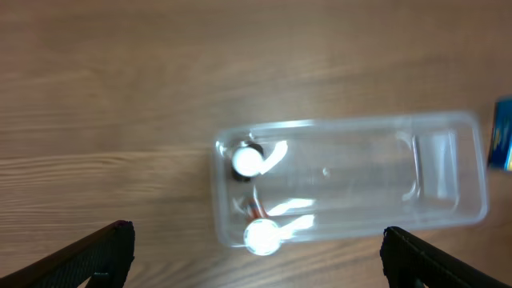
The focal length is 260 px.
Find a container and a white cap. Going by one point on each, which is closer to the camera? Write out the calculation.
Container: pixel (360, 175), depth ≈ 39.7 cm
White cap: pixel (262, 234), depth ≈ 24.0 cm
Comparison: 24.0 < 39.7
Closer: white cap
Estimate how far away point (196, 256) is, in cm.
37.0
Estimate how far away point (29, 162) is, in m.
0.359
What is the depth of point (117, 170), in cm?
36.8
